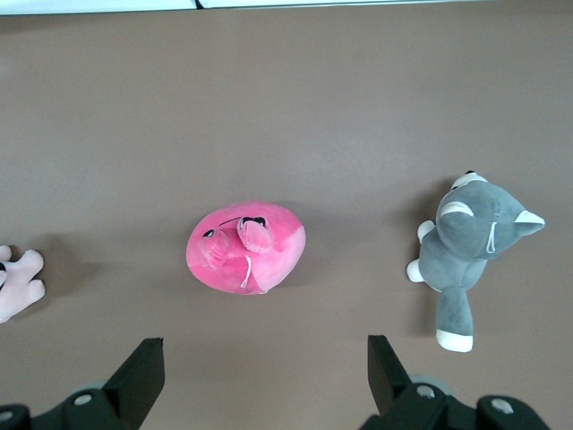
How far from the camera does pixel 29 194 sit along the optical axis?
2.066ft

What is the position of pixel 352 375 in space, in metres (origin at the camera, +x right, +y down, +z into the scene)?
(0.119, 0.299, 0.647)

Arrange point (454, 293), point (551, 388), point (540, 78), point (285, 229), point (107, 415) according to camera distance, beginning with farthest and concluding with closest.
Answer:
point (551, 388) → point (540, 78) → point (454, 293) → point (285, 229) → point (107, 415)

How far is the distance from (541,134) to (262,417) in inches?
28.48

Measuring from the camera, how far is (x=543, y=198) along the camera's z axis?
61.1 centimetres

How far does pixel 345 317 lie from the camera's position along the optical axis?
2.093 ft

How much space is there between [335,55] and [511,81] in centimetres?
31.0

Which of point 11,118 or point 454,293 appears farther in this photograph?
point 11,118

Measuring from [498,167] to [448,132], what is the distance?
109mm

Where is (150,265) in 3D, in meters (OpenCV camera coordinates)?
(-0.254, 0.091, 0.636)

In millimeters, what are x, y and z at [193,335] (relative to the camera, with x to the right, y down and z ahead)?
(-178, 223, 646)

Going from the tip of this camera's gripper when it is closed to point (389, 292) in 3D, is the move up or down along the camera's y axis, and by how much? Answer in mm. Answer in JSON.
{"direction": "down", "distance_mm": 79}

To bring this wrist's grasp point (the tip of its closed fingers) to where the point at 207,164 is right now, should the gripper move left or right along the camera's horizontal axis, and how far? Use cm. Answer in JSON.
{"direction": "left", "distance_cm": 13.5}

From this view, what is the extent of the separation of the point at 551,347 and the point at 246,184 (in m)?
0.634

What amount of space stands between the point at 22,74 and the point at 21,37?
6.4 centimetres

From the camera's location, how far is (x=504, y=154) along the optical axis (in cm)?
60.7

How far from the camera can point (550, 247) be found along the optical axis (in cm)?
61.8

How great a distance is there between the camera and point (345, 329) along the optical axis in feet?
2.099

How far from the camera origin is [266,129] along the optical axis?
0.612 m

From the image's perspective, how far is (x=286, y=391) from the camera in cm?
65.2

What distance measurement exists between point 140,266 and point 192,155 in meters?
0.226

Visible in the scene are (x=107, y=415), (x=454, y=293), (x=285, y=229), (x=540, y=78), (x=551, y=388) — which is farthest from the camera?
(x=551, y=388)

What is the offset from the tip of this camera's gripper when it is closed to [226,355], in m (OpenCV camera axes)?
(-0.105, 0.201, 0.484)

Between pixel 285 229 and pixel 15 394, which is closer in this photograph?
pixel 285 229

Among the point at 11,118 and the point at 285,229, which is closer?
the point at 285,229

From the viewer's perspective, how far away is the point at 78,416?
97mm

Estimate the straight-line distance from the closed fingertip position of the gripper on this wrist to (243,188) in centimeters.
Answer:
47.6
